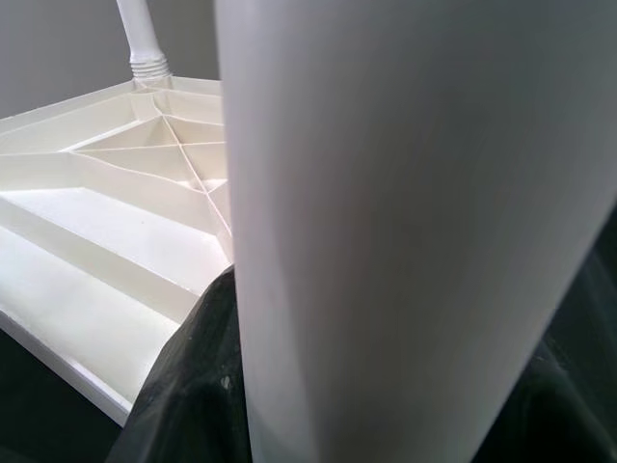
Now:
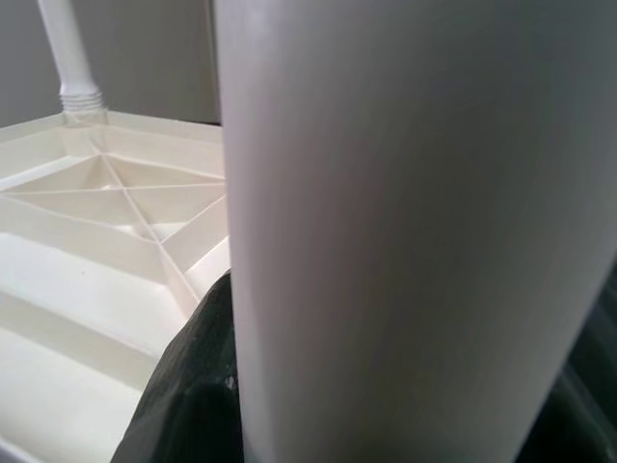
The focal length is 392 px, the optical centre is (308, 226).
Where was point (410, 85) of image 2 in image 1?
out of view
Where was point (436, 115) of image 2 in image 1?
out of view
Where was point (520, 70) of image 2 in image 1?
out of view
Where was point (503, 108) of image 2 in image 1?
out of view
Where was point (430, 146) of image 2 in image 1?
out of view
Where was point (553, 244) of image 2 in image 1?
out of view
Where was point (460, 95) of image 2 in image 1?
out of view
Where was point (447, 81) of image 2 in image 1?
out of view
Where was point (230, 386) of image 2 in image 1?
on the gripper
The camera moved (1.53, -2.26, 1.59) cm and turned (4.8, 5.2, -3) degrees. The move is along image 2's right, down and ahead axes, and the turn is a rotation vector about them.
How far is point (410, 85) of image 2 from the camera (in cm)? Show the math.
In image 1: out of view, so can't triangulate
Depth ~ 4.3 cm
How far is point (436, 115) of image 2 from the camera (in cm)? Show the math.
In image 1: out of view, so can't triangulate
Depth ~ 4.4 cm
